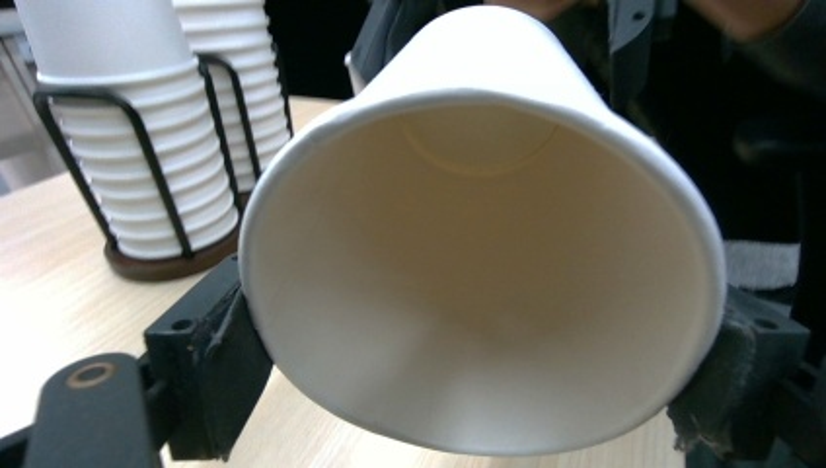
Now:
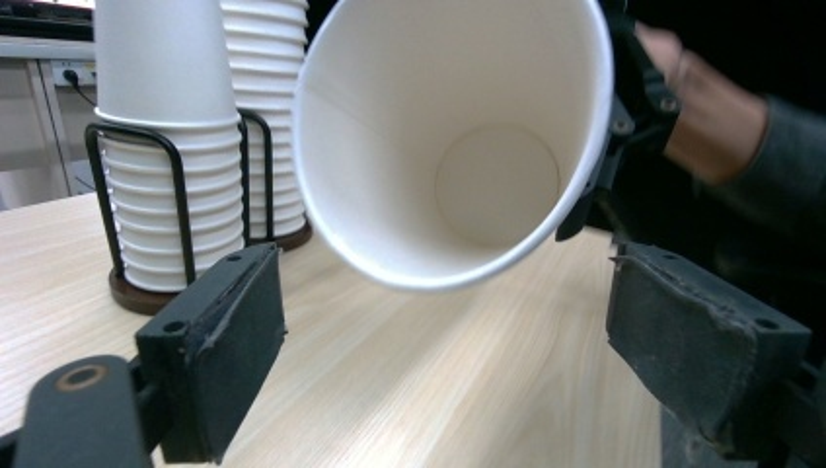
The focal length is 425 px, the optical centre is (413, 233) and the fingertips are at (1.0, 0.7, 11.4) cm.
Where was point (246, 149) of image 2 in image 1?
[214, 95]
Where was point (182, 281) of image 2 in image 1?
[175, 244]
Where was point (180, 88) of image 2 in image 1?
[123, 37]
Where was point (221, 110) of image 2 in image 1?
[173, 55]
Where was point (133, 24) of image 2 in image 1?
out of view
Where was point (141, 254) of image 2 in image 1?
[127, 223]
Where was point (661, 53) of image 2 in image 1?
out of view
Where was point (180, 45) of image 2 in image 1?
out of view
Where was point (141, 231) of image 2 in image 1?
[120, 199]
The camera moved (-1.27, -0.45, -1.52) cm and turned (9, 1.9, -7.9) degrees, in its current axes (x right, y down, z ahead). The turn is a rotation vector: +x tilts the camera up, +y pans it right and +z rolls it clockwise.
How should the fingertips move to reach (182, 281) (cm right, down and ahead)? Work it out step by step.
Match in image 1: (175, 244)
Lens distortion: small
With the camera's turn undone = (175, 244) rotated by (-9, -1.9, 7.9) degrees = (150, 277)
Parallax in x = 150 - 182 = -32 px
Pixels from centre = 150 - 413 = -263 px
Depth = (focal length * move right - pixels from centre * move ahead) / parallax = (425 * (-1.27) - (-263) * (-1.52)) / (-32) = (-539.75 - 399.76) / (-32) = -939.51 / (-32) = 29.4 cm
Right of the camera = (x - centre x) * depth / focal length = (182 - 413) * 29.4 / 425 = -16.0 cm
Down from the camera = (y - centre y) * depth / focal length = (281 - 233) * 29.4 / 425 = 3.3 cm
From the fingertips = (right, down, depth) - fingertips = (-16.0, 3.3, 29.4) - (1.0, 0.7, 11.4) = (-17.0, 2.6, 18.0) cm
Would the fingertips close on that exact spot? no
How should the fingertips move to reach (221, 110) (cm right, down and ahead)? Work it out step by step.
Match in image 1: (173, 55)
Lens distortion: small
With the camera's turn undone = (173, 55) rotated by (-9, -1.9, 7.9) degrees = (190, 96)
Parallax in x = 190 - 221 = -31 px
Pixels from centre = 190 - 413 = -223 px
Depth = (focal length * move right - pixels from centre * move ahead) / parallax = (425 * (-1.27) - (-223) * (-1.52)) / (-31) = (-539.75 - 338.96) / (-31) = -878.71 / (-31) = 28.3 cm
Right of the camera ≈ -13.0 cm
Down from the camera ≈ -8.3 cm
From the fingertips = (right, down, depth) - fingertips = (-13.0, -8.3, 28.3) - (1.0, 0.7, 11.4) = (-14.0, -9.0, 16.9) cm
Would the fingertips close on that exact spot? no
